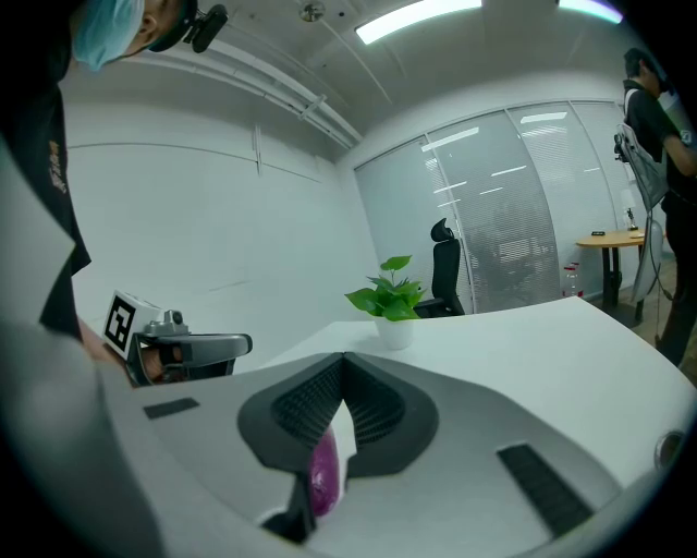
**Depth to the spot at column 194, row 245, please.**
about 83 cm

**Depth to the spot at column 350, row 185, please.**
about 235 cm

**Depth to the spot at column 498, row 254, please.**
about 145 cm

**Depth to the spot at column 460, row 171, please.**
about 150 cm

